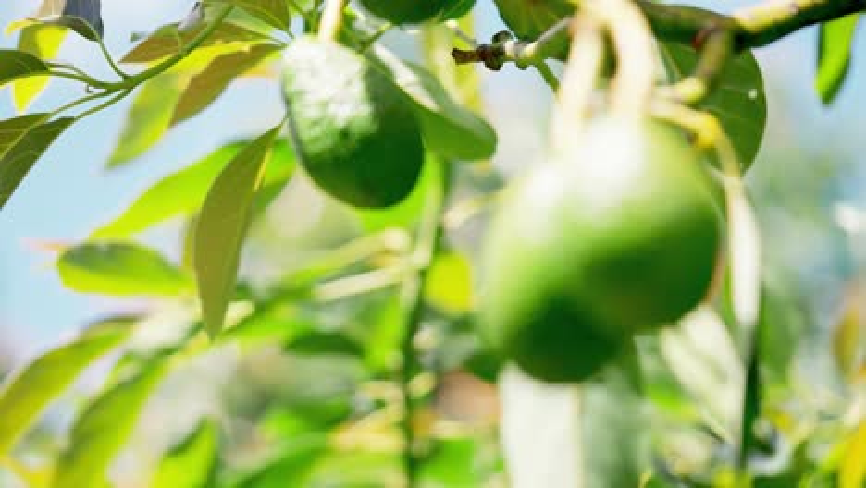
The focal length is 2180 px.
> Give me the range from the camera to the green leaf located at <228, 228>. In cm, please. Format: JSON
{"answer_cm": 120.0}
